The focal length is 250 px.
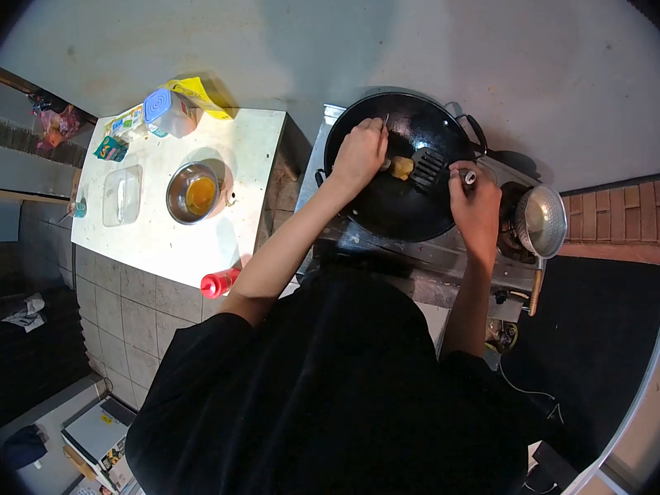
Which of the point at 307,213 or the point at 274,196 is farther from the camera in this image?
the point at 274,196

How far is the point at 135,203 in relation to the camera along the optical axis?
0.711 meters

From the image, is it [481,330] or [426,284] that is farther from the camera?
[426,284]

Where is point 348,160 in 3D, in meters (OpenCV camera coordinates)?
(0.027, -0.126, 0.355)

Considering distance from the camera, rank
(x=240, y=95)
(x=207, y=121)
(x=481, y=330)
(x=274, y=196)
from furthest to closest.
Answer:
1. (x=274, y=196)
2. (x=207, y=121)
3. (x=240, y=95)
4. (x=481, y=330)

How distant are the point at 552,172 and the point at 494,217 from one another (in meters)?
0.630

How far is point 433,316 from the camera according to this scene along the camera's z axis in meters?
0.758

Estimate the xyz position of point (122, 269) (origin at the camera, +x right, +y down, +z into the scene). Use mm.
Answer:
(-1625, 169, 1484)

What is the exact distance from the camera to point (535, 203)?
53.0cm

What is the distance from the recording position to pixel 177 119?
0.672 meters

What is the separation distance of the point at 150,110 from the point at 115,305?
177.4 cm

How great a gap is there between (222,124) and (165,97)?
0.227 metres

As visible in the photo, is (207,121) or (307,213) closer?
(307,213)

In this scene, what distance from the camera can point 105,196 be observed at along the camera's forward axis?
70.5cm

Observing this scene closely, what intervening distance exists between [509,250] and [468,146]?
0.318 metres

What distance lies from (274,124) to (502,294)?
0.848 m

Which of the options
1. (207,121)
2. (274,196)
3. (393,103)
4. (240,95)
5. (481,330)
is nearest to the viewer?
(481,330)

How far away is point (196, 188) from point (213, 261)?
0.792ft

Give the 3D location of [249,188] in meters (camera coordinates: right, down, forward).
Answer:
(-0.239, -0.173, 0.713)

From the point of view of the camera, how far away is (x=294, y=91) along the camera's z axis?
575 millimetres

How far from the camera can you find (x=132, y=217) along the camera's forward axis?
71.6cm

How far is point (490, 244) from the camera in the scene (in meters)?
0.287

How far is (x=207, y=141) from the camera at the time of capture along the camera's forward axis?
0.710 meters
